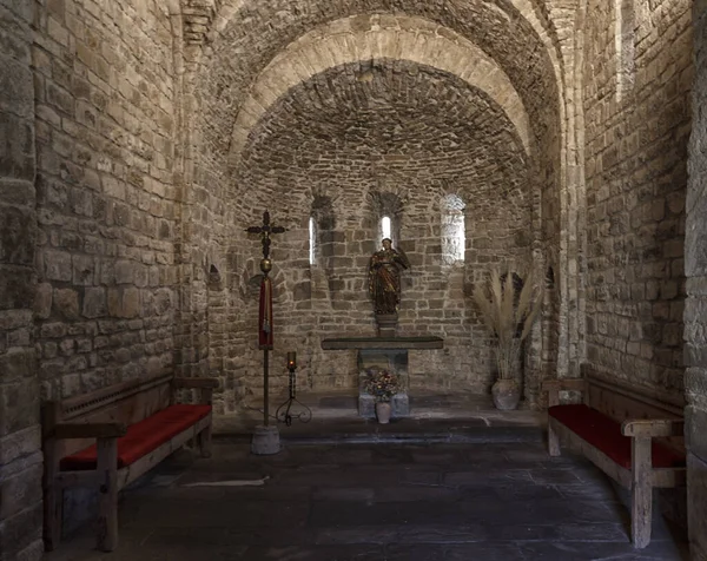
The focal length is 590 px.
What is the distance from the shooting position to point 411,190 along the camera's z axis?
981 cm

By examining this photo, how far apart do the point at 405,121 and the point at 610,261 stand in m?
4.56

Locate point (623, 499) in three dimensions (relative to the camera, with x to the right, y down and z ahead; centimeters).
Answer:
(204, 165, 446)

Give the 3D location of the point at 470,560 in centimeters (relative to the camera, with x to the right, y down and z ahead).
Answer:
(69, 165, 349)

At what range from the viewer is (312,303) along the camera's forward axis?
9.85 m

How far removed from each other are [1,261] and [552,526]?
148 inches

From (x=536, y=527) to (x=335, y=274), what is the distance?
6383mm

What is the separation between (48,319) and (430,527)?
290 cm

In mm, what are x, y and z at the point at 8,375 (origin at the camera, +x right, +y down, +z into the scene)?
(-1886, 519, 3236)

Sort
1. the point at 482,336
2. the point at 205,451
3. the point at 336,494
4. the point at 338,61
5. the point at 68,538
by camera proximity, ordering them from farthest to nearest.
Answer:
1. the point at 482,336
2. the point at 338,61
3. the point at 205,451
4. the point at 336,494
5. the point at 68,538

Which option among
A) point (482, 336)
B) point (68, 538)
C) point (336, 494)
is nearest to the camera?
point (68, 538)

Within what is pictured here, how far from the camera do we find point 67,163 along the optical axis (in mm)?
4133

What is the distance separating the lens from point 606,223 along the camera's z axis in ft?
18.3

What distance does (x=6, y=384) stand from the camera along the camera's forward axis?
3.21 m

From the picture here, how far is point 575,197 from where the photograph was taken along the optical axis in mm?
6230

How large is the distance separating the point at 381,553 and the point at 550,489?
176 centimetres

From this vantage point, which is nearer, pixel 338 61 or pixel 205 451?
pixel 205 451

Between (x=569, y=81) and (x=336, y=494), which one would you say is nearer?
(x=336, y=494)

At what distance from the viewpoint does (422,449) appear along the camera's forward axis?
6.00m

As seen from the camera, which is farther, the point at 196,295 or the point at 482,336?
the point at 482,336

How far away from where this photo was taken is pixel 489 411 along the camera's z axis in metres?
7.53

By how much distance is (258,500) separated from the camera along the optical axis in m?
4.54

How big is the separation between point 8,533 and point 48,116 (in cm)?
255
